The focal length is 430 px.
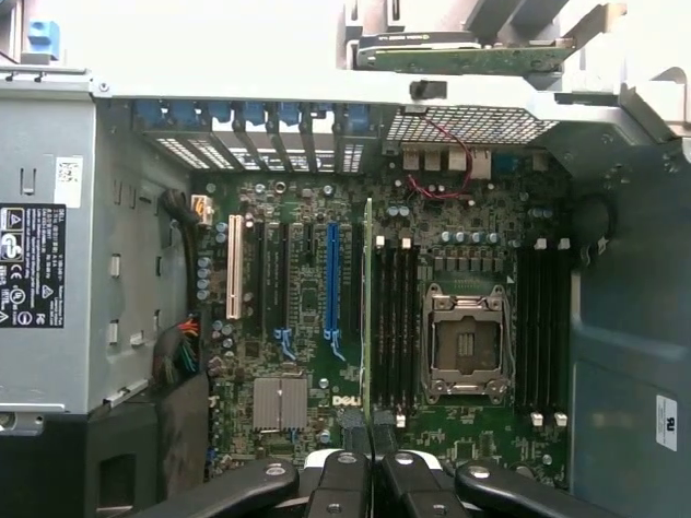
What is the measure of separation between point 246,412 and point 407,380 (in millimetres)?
140

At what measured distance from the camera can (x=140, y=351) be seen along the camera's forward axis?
11.04 inches

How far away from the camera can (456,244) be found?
1.226 feet

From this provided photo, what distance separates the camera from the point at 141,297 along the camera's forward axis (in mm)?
282

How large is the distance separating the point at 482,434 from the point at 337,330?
0.513 feet

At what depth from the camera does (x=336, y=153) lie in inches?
11.88

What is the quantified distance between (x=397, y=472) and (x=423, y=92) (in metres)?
0.188

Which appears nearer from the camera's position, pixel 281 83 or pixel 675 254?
pixel 281 83

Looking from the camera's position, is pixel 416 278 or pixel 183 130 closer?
pixel 183 130

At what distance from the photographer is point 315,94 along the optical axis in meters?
0.222

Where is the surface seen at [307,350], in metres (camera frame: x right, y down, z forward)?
(-0.032, 0.078, 0.369)

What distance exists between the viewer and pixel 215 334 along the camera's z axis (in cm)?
35.7

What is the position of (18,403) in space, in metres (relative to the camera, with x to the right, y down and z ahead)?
(-0.170, 0.075, 0.220)

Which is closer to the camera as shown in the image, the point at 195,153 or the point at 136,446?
the point at 136,446

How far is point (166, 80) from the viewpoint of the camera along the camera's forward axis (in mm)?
220

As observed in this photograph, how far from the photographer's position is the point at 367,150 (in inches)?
11.58

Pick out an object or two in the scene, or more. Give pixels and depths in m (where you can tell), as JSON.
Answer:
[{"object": "ram stick", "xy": [366, 303]}, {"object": "silver processor socket", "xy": [466, 346], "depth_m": 0.369}, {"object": "green motherboard", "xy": [268, 214], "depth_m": 0.372}]

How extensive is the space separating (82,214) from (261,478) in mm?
196
